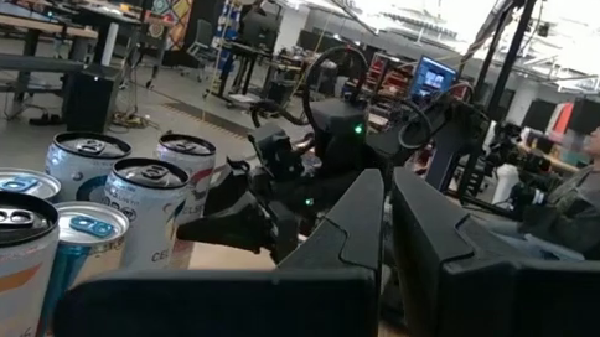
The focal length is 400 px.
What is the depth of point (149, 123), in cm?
397.0
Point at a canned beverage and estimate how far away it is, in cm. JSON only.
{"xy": [148, 182], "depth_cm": 28.4}
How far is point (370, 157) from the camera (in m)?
0.508
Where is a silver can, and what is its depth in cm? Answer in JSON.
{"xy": [84, 153], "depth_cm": 29.6}
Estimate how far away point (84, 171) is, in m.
0.291
